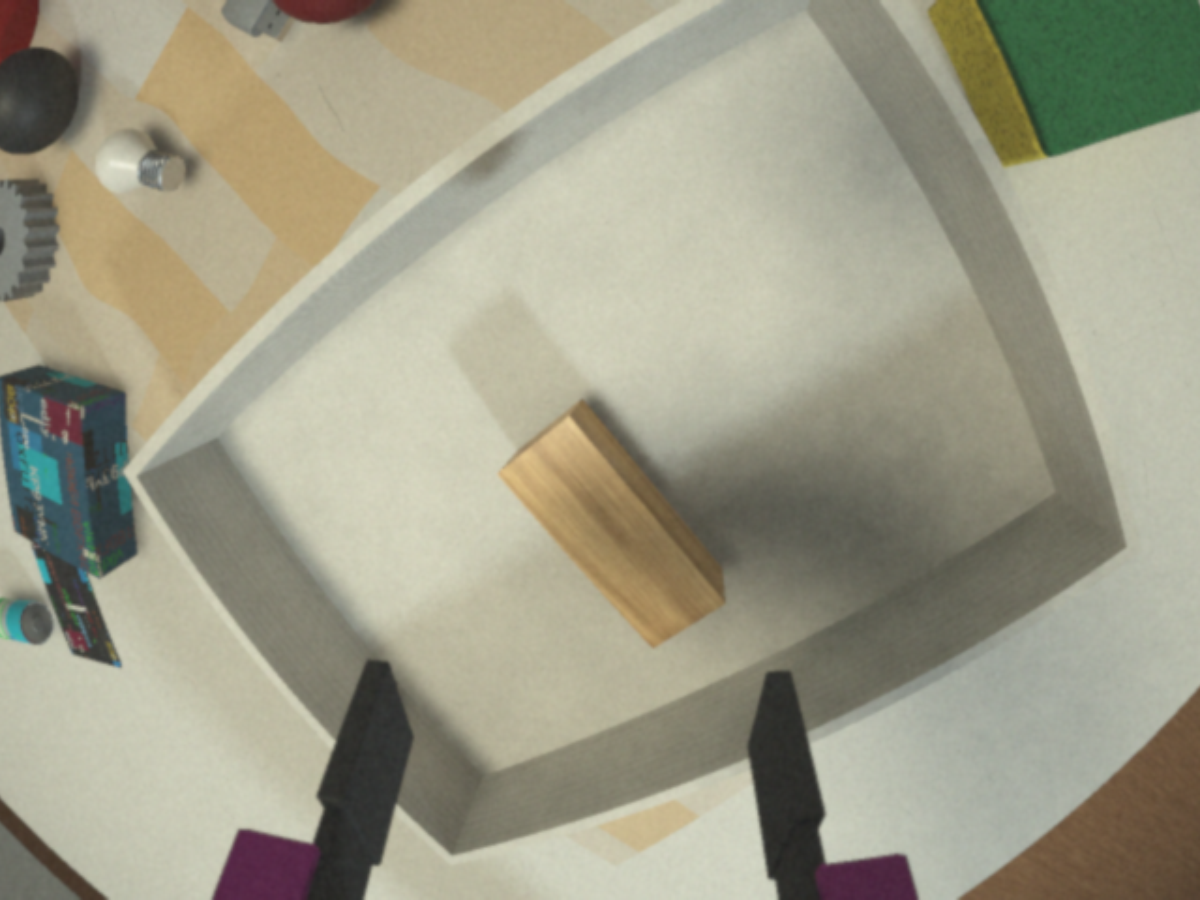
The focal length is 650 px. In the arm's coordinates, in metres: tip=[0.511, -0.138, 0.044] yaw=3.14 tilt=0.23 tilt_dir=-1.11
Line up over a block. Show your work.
Block: pixel (615, 525)
Spot straight below the gripper: (620, 537)
Error right in the image ~ -0.001 m
Error up in the image ~ 0.004 m
Image right, in the arm's axes = (cos(yaw), sin(yaw)) = (cos(3.14), sin(3.14)) = (-1.000, 0.002)
Image up, in the arm's axes = (-sin(yaw), cos(yaw)) = (-0.002, -1.000)
Move = error right * image right + error up * image up = -0.001 * (-1.000, 0.002) + 0.004 * (-0.002, -1.000) = (0.001, -0.004) m
New position = tip + move = (0.511, -0.138) + (0.001, -0.004) = (0.512, -0.142) m
Distance to move = sqrt(0.001**2 + (-0.004)**2) = 0.004 m
Lined up before the move (within 0.02 m)? 0.004 < 0.02, so yes
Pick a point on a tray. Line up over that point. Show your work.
Tray: pixel (734, 353)
Spot straight below the gripper: (620, 537)
Error right in the image ~ 0.031 m
Error up in the image ~ 0.051 m
Image right, in the arm's axes = (cos(yaw), sin(yaw)) = (cos(3.14), sin(3.14)) = (-1.000, 0.002)
Image up, in the arm's axes = (-sin(yaw), cos(yaw)) = (-0.002, -1.000)
Move = error right * image right + error up * image up = 0.031 * (-1.000, 0.002) + 0.051 * (-0.002, -1.000) = (-0.031, -0.051) m
New position = tip + move = (0.511, -0.138) + (-0.031, -0.051) = (0.480, -0.189) m
Distance to move = sqrt((-0.031)**2 + (-0.051)**2) = 0.060 m
Lined up before the move (within 0.02 m)? 0.060 >= 0.02, so no
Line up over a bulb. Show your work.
Bulb: pixel (137, 164)
Spot straight below the gripper: (620, 537)
Error right in the image ~ -0.177 m
Error up in the image ~ 0.124 m
Image right, in the arm's axes = (cos(yaw), sin(yaw)) = (cos(3.14), sin(3.14)) = (-1.000, 0.002)
Image up, in the arm's axes = (-sin(yaw), cos(yaw)) = (-0.002, -1.000)
Move = error right * image right + error up * image up = -0.177 * (-1.000, 0.002) + 0.124 * (-0.002, -1.000) = (0.177, -0.124) m
New position = tip + move = (0.511, -0.138) + (0.177, -0.124) = (0.688, -0.262) m
Distance to move = sqrt(0.177**2 + (-0.124)**2) = 0.216 m
Lined up before the move (within 0.02 m)? 0.216 >= 0.02, so no
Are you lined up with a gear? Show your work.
Gear: pixel (25, 239)
Spot straight below the gripper: (620, 537)
Error right in the image ~ -0.260 m
Error up in the image ~ 0.107 m
Image right, in the arm's axes = (cos(yaw), sin(yaw)) = (cos(3.14), sin(3.14)) = (-1.000, 0.002)
Image up, in the arm's axes = (-sin(yaw), cos(yaw)) = (-0.002, -1.000)
Move = error right * image right + error up * image up = -0.260 * (-1.000, 0.002) + 0.107 * (-0.002, -1.000) = (0.260, -0.108) m
New position = tip + move = (0.511, -0.138) + (0.260, -0.108) = (0.771, -0.246) m
Distance to move = sqrt(0.260**2 + (-0.108)**2) = 0.282 m
Lined up (within 0.02 m)? 0.282 >= 0.02, so no
